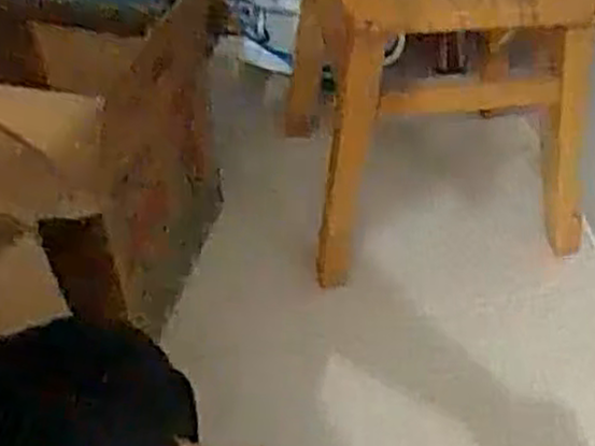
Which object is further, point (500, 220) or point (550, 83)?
point (500, 220)

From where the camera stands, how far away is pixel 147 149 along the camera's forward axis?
898 millimetres

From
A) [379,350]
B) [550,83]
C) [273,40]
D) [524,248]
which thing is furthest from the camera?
[273,40]

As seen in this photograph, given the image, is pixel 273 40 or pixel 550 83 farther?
pixel 273 40

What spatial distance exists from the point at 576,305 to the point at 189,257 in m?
0.475

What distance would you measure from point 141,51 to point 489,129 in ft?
1.757

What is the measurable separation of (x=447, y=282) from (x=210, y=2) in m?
0.587

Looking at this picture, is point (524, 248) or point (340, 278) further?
point (524, 248)

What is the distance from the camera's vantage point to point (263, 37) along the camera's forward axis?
1211 millimetres

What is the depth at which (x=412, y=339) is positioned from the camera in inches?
36.63

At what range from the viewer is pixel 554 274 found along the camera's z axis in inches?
40.37

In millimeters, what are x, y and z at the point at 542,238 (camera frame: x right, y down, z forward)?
(332, 22, 1065)

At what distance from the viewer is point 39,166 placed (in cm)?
79.3

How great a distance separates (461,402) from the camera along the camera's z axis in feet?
3.019

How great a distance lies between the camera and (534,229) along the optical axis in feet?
3.561

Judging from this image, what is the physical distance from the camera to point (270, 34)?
1189 mm

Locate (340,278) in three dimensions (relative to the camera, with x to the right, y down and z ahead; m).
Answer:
(0.052, 0.067, 0.976)

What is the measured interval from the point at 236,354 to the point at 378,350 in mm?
158

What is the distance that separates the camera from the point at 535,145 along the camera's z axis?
1138 millimetres

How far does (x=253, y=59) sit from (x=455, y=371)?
1.898ft

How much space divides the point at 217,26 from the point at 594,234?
698mm

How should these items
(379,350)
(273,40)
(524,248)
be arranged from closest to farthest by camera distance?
(379,350) < (524,248) < (273,40)

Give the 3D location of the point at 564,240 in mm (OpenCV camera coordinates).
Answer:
(351, 24, 1031)
